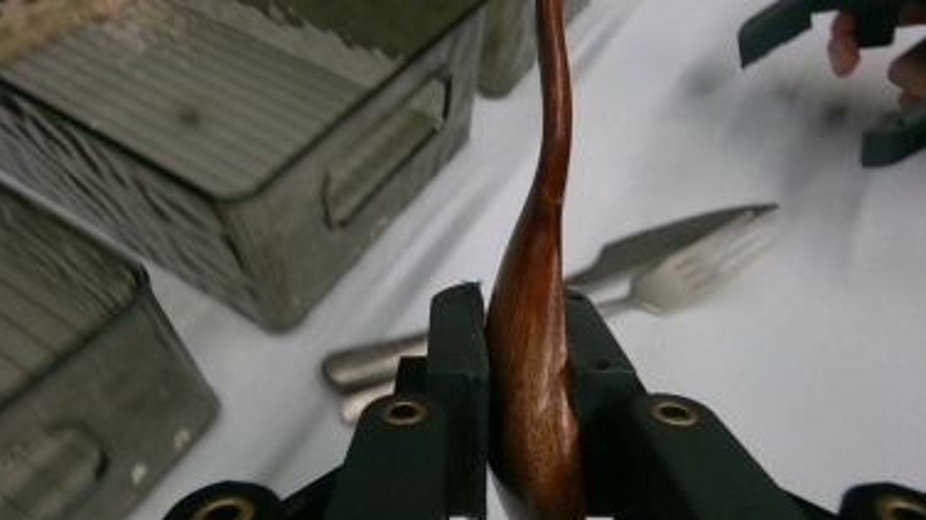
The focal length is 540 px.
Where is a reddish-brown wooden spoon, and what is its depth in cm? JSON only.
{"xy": [534, 369], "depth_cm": 8.0}
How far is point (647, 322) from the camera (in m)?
0.229
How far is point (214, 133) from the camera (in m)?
0.270
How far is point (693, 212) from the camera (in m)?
0.269
